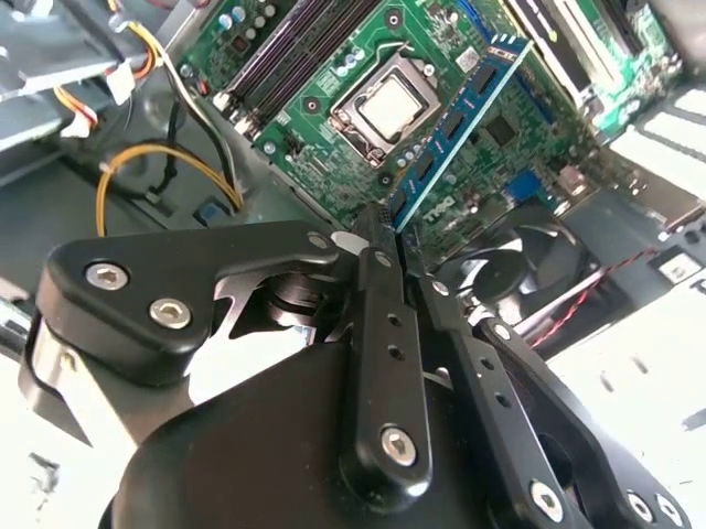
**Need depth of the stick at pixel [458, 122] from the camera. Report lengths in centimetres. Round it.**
about 16cm

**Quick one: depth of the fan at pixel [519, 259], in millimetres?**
about 251mm

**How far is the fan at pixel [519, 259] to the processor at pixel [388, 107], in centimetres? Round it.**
about 13cm

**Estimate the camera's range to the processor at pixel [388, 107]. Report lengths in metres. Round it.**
about 0.29m

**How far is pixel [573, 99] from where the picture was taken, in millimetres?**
about 229mm

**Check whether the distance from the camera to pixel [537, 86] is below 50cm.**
yes

